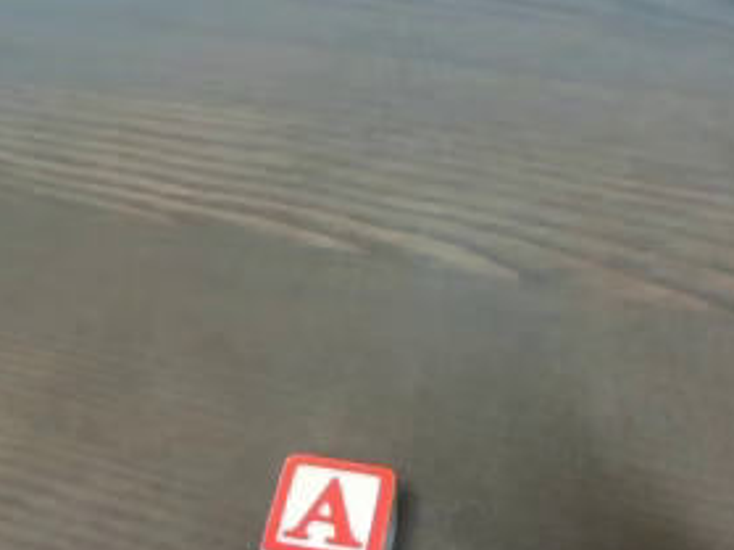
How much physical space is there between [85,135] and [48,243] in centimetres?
7.2

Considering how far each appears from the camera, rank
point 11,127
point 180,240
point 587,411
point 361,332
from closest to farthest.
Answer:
1. point 587,411
2. point 361,332
3. point 180,240
4. point 11,127

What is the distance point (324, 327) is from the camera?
30.4 centimetres

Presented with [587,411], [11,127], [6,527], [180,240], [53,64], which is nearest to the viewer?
[6,527]

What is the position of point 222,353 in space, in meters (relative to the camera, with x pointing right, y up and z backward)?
(-0.050, -0.027, -0.296)

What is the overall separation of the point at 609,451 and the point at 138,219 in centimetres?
20.3

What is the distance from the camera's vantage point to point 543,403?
27.8 cm

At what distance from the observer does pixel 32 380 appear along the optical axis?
0.29 meters

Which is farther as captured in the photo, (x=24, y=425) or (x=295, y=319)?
(x=295, y=319)

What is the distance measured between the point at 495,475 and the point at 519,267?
93 millimetres

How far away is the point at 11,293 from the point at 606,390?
0.22 meters

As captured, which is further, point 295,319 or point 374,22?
point 374,22

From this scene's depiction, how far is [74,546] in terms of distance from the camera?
0.24 metres

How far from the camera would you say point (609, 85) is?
1.349 ft

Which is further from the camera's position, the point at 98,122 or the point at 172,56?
the point at 172,56

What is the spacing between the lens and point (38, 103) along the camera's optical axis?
40.9cm

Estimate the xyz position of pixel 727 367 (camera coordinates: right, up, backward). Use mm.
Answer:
(122, -31, -287)

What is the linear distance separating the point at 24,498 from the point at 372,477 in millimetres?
111

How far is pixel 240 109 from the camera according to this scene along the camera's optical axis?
15.84 inches

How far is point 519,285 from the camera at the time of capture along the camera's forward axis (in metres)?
0.32

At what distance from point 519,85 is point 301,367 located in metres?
0.20

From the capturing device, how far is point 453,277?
0.32 metres

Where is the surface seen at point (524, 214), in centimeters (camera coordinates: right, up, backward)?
(6.4, 2.4, -34.5)
